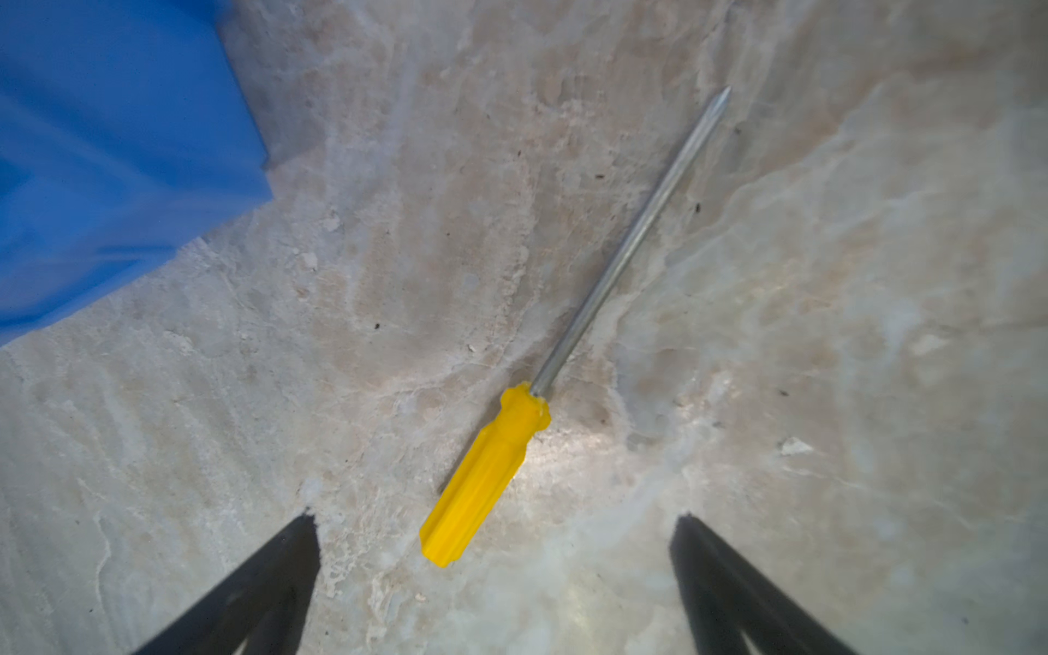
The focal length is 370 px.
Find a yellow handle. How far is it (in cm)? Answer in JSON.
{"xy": [493, 460], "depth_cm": 12.4}
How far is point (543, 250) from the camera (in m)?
0.12
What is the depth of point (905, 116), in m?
0.09
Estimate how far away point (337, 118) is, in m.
0.12
